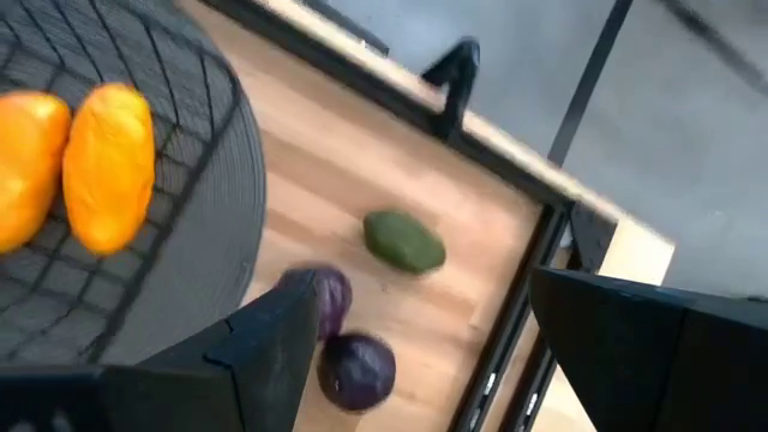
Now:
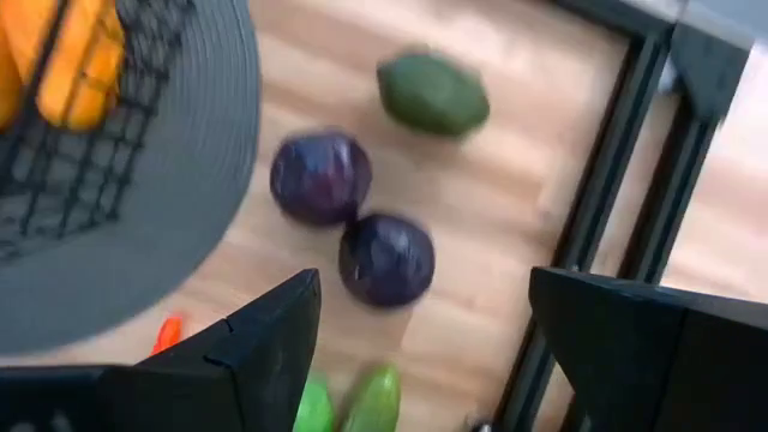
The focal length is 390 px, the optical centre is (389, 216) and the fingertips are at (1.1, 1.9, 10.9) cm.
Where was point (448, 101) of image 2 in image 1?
[417, 253]
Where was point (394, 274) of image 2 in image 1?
[366, 386]
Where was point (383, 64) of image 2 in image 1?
[370, 215]
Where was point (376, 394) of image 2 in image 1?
out of view
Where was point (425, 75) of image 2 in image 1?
[402, 231]
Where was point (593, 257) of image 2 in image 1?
[508, 361]
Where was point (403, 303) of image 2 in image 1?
[369, 406]
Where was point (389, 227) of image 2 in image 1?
[364, 346]
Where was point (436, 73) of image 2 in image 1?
[409, 229]
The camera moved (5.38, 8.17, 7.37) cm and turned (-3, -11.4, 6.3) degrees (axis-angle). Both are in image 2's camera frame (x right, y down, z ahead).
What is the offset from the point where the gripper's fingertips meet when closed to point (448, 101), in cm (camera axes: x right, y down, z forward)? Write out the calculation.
Match in image 1: (417, 253)
Lens distortion: small
Corrected for the turn = (417, 253) rotated by (3, 11.4, -6.3) degrees = (500, 226)
Disparity in y = 226 - 101 = 125 px
Pixels from centre = 226 - 216 = 10 px
Depth = (focal length * move down - pixels from centre * move ahead) / disparity = (390 * 8.17 - 10 * 7.37) / 125 = (3186.3 - 73.7) / 125 = 3112.6 / 125 = 24.9 cm
Right of the camera = (x - centre x) * depth / focal length = (448 - 389) * 24.9 / 390 = 3.8 cm
Down from the camera = (y - centre y) * depth / focal length = (101 - 216) * 24.9 / 390 = -7.3 cm
From the fingertips = (right, down, depth) - fingertips = (3.8, -7.3, 24.9) - (1.1, 1.9, 10.9) = (2.7, -9.2, 14.0) cm
If I closed now, would that point be between the fingertips? no
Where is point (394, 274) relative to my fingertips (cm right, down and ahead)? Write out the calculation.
Match in image 1: (366, 386)
Lens distortion: small
Corrected for the turn = (366, 386) rotated by (3, 11.4, -6.3) degrees = (461, 361)
Disparity in y = 361 - 274 = 87 px
Pixels from centre = 361 - 216 = 145 px
Depth = (focal length * move down - pixels from centre * move ahead) / disparity = (390 * 8.17 - 145 * 7.37) / 87 = (3186.3 - 1068.65) / 87 = 2117.65 / 87 = 24.3 cm
Right of the camera = (x - centre x) * depth / focal length = (394 - 389) * 24.3 / 390 = 0.3 cm
Down from the camera = (y - centre y) * depth / focal length = (274 - 216) * 24.3 / 390 = 3.6 cm
From the fingertips = (right, down, depth) - fingertips = (0.3, 3.6, 24.3) - (1.1, 1.9, 10.9) = (-0.8, 1.7, 13.4) cm
If I closed now, would that point be between the fingertips? no
